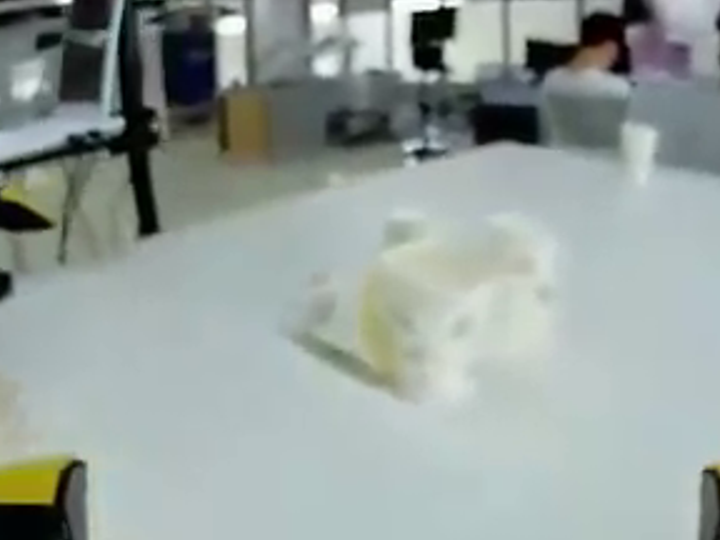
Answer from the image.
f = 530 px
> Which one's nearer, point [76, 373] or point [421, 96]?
Point [76, 373]
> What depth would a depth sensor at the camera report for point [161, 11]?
5.25 metres
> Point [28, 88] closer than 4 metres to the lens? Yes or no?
No
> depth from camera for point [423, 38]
4.45 metres
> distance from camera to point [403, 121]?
5.81 metres
